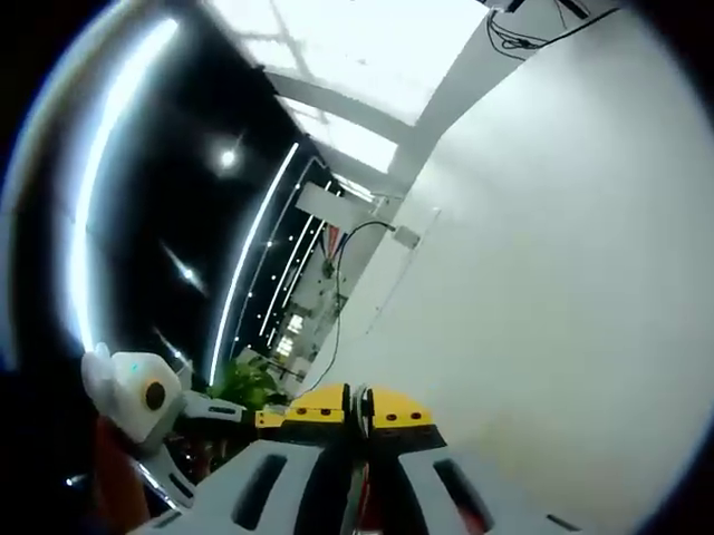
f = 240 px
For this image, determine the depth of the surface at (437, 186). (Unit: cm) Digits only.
54.2
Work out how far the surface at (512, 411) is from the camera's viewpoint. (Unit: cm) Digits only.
9.8
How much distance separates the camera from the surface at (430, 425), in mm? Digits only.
72
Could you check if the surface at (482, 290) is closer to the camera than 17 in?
Yes
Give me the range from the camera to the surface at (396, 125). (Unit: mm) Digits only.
1887
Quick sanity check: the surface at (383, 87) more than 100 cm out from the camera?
Yes
